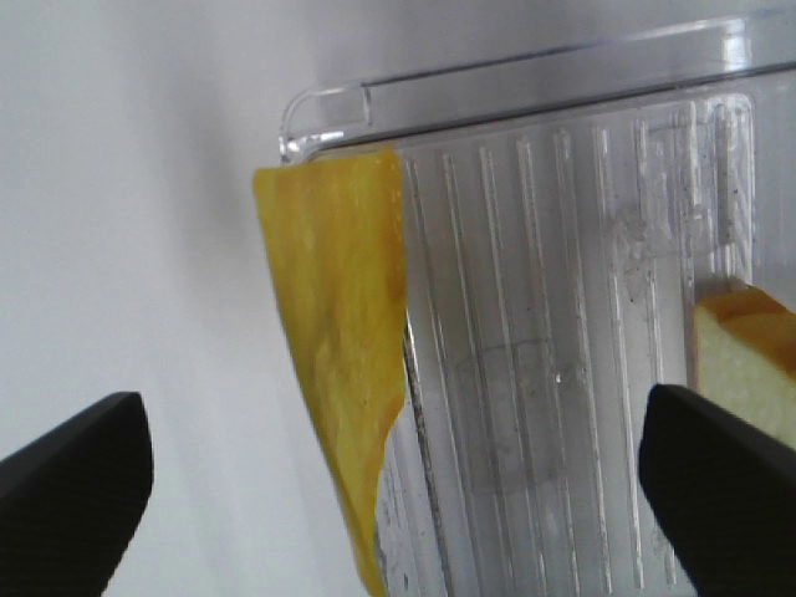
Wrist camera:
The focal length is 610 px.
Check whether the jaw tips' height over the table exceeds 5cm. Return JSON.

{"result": true}

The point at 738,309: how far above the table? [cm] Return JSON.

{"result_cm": 1.5}

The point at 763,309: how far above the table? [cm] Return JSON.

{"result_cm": 1.6}

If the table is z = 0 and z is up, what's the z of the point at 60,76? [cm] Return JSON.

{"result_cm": 0.0}

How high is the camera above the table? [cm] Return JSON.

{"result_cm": 18.7}

